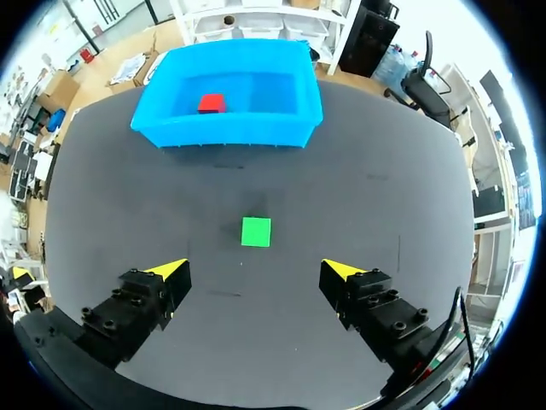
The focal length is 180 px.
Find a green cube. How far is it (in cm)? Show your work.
Pixel: (256, 231)
Edges: (255, 217), (255, 247)
Span in pixels = 247 - 217 = 30 px
Physical span ≈ 3.1 cm
Depth = focal length * physical span / span in pixels = 180 * 3.1 / 30 = 18.6 cm
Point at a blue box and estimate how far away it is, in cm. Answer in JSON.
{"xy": [228, 133], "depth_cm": 20.1}
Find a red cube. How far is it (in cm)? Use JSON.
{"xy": [212, 102], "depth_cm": 20.9}
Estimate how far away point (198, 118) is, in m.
0.163
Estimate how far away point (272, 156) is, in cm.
22.7
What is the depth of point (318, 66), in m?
1.146
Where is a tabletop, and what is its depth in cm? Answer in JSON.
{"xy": [384, 213], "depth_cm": 21.4}
